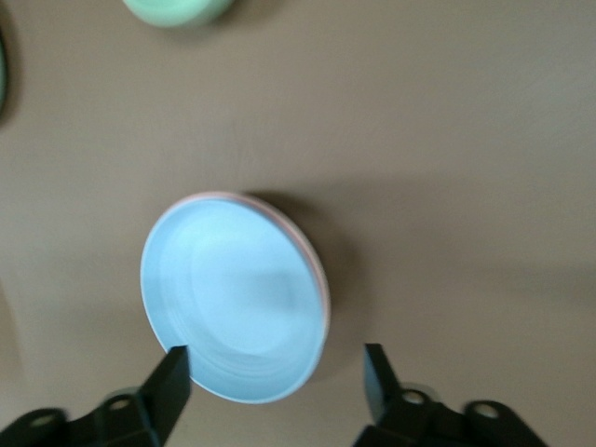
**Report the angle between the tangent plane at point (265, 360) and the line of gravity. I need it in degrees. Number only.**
70

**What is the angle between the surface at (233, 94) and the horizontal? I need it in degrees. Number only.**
0

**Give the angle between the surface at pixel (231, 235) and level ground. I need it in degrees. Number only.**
9

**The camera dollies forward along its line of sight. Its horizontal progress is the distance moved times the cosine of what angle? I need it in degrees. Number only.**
66

